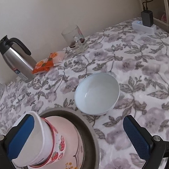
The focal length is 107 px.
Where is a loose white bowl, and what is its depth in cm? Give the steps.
Position in the image: (97, 94)
Edge pixels: (77, 107), (117, 81)
Apparent size = √((117 − 77)² + (107 − 81)²) = 48 px
Physical size ≈ 11.4 cm
Distance = focal length × physical size ÷ apparent size = 107 × 11.4 ÷ 48 = 25.4 cm
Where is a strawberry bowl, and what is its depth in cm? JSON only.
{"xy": [58, 147], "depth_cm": 17.5}
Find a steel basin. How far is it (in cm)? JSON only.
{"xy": [93, 136], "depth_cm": 17.9}
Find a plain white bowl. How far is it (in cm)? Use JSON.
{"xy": [41, 138], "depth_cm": 14.6}
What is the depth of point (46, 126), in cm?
17.7
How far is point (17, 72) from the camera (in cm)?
48.9
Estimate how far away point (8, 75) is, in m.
0.687
